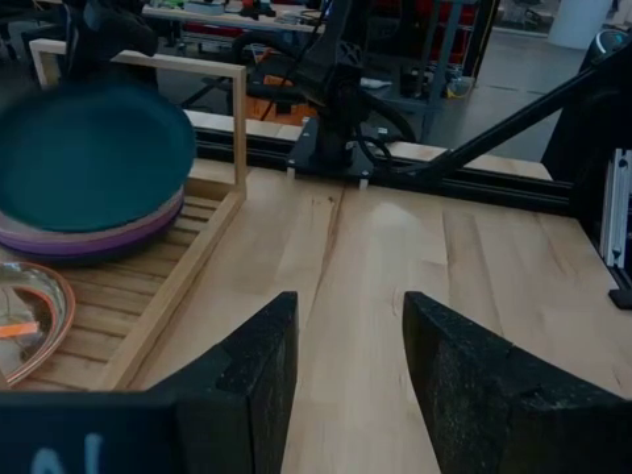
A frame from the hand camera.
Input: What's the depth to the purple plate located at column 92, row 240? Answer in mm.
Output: 396 mm.
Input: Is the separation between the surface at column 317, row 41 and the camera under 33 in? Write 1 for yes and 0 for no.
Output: 1
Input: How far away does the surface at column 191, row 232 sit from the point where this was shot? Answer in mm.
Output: 495 mm.
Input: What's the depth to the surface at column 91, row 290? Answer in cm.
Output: 40.3 cm.
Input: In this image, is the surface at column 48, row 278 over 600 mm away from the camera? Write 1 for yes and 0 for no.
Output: 0
